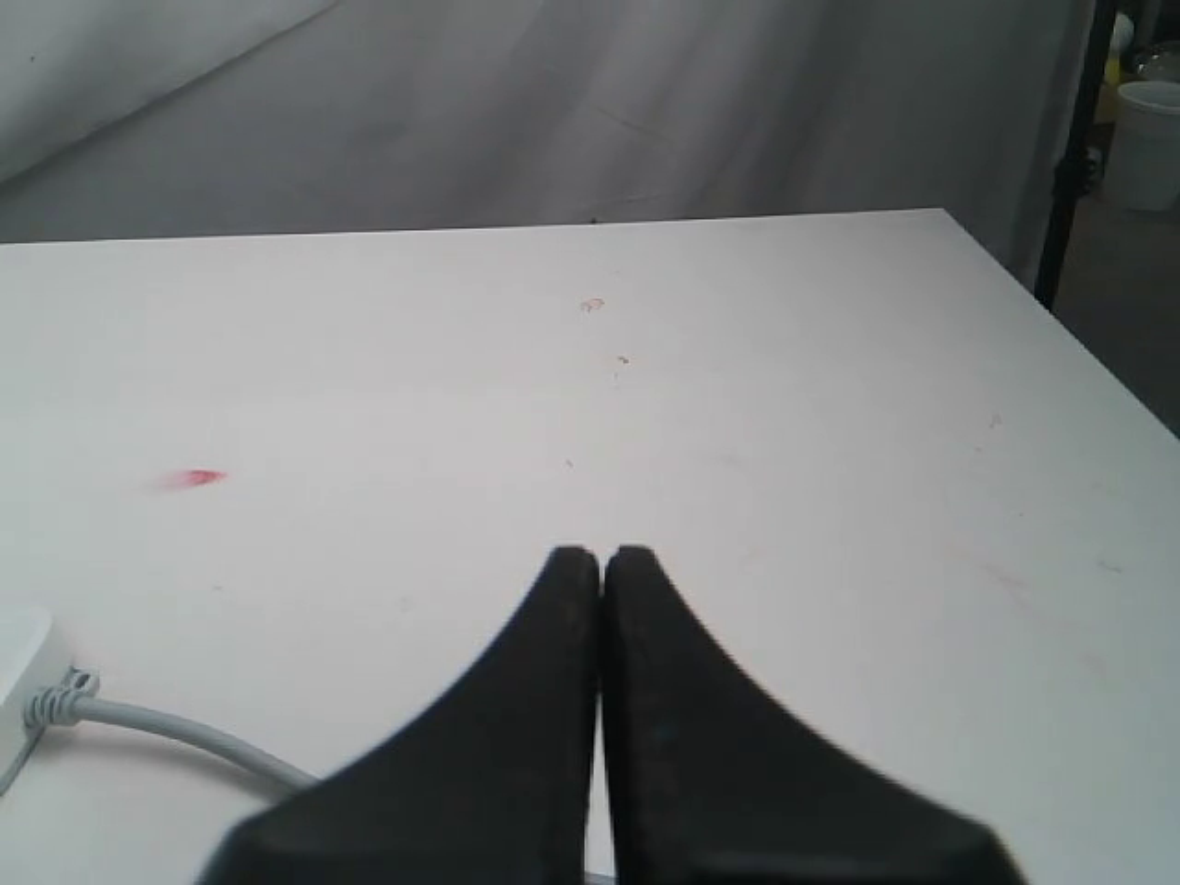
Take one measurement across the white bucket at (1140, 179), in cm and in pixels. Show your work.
Actual span ≈ 35.5 cm
Edges: (1141, 83), (1141, 209)
Apparent span = 209 - 83 = 126 px
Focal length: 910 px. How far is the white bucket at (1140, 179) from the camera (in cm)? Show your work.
Depth = focal length · actual span / apparent span = 910 · 35.5 / 126 = 256.4 cm
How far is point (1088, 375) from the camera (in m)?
0.497
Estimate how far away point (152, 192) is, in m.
0.923
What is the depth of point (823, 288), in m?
0.588
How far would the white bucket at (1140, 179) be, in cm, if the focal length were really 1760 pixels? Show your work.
Depth = focal length · actual span / apparent span = 1760 · 35.5 / 126 = 495.9 cm
